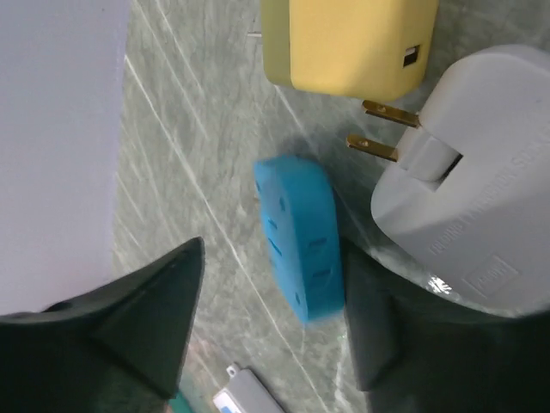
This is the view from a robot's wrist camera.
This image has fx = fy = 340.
> Is the gripper currently to the right of the yellow adapter at <348, 43>, so that it must move left?
no
> Side of the grey plug at <480, 190> with respect to the end effector: left or right?
right
> Are my fingertips within 1.6 centimeters of the blue plug at <299, 237>?
no
